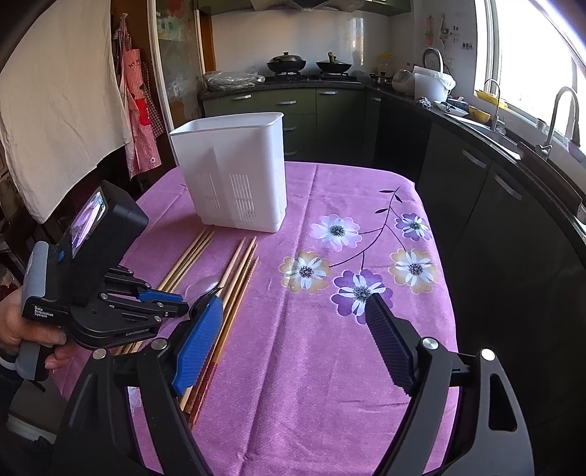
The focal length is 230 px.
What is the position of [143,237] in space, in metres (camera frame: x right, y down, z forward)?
(-0.260, -0.008, 0.336)

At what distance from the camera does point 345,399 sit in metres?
0.163

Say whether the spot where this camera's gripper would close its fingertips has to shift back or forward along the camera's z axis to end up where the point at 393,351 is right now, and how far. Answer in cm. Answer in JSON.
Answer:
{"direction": "back", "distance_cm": 5.3}

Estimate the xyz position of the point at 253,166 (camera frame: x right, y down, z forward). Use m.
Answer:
(-0.043, -0.085, 0.246)

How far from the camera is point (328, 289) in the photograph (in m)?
0.252

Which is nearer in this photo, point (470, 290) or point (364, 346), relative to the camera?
point (364, 346)

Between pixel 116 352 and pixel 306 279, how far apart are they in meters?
0.258

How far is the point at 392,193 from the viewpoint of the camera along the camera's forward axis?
0.385 meters

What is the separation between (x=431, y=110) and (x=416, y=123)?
0.137 metres

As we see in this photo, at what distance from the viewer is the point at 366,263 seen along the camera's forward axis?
0.901ft

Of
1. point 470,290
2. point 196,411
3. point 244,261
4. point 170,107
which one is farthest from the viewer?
point 170,107

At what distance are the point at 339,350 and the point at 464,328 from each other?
813 mm

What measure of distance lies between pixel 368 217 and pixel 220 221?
22.9 cm

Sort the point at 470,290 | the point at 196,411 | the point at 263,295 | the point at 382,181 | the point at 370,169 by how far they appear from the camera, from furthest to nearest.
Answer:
the point at 470,290
the point at 370,169
the point at 382,181
the point at 263,295
the point at 196,411

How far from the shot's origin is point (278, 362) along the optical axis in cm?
19.4

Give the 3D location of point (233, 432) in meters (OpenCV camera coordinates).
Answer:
(-0.052, 0.170, 0.143)

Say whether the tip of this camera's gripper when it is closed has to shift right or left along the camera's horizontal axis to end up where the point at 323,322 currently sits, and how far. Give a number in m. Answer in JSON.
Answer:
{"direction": "right", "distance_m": 0.033}

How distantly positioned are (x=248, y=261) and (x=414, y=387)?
0.249 metres

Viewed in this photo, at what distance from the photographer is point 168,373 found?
0.061 meters

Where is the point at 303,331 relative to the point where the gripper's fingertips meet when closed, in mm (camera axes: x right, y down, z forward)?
(11, 54, 88)

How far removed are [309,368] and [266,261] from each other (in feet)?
0.474

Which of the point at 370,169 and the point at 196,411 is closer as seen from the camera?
the point at 196,411

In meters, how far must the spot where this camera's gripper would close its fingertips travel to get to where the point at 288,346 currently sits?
0.101

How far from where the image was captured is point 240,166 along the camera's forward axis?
0.248 m

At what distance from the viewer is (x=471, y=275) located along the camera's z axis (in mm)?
634

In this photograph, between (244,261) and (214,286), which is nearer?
(214,286)

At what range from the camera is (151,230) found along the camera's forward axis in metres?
0.347
